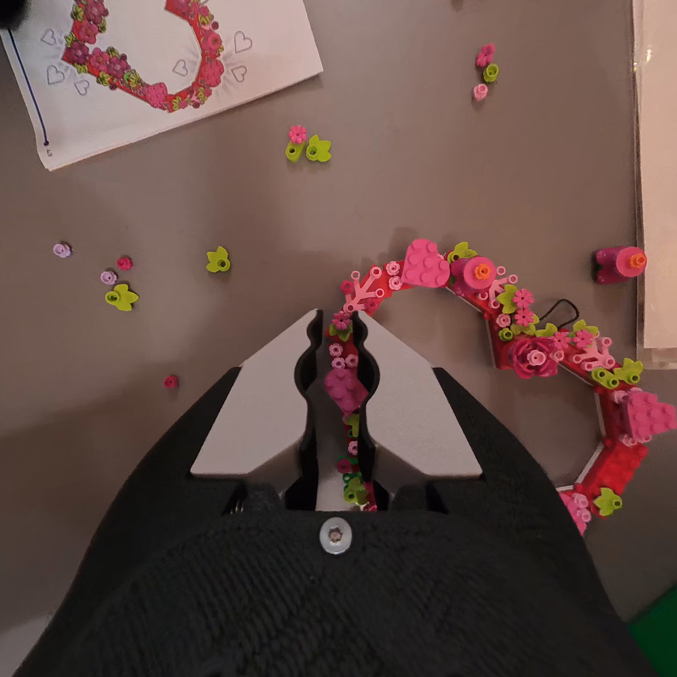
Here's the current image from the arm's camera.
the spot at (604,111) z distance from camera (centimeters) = 16.1
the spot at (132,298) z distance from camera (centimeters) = 16.8
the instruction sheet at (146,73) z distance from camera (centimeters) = 16.4
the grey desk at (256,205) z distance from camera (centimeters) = 16.7
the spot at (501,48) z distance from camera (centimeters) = 16.1
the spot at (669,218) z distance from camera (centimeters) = 16.1
